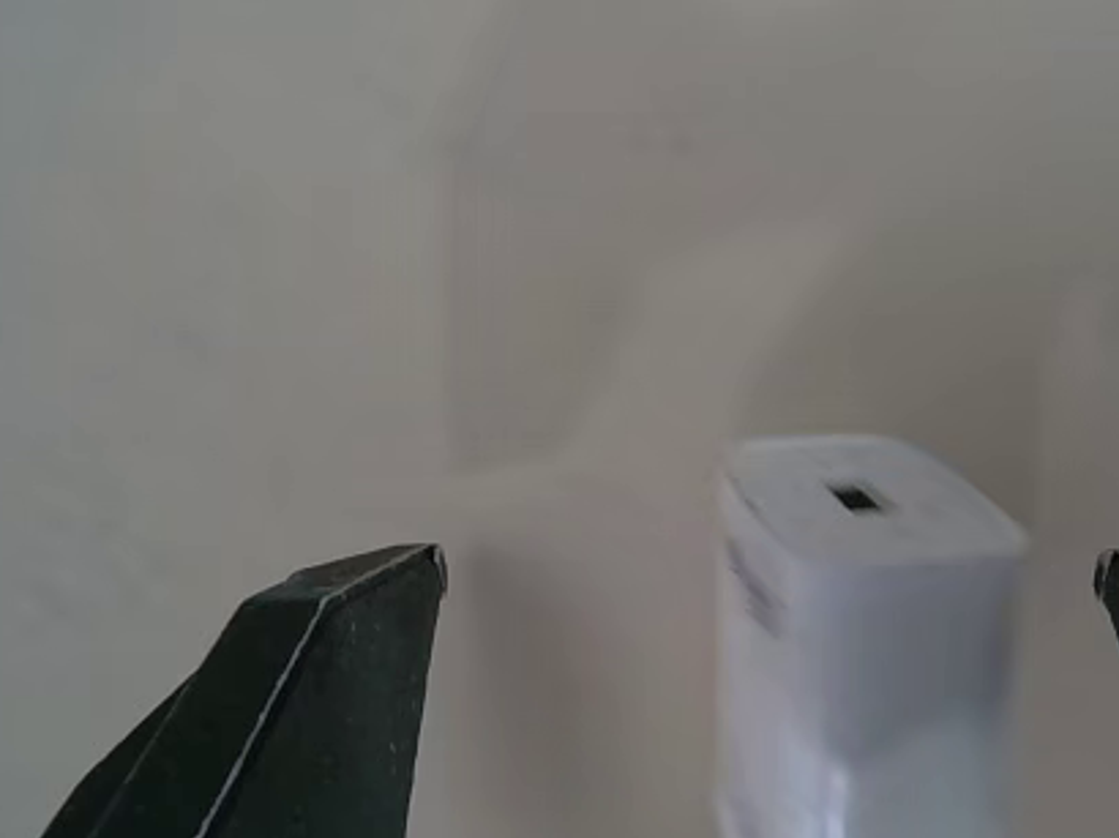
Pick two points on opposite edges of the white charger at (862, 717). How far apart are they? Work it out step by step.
Actual size ≈ 2.6 cm
Endpoints: (721, 715), (1002, 719)
Apparent size = √((1002 − 721)² + (719 − 715)²) = 281 px
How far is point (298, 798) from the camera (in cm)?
6.8
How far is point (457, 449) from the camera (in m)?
0.12
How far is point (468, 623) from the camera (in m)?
0.12
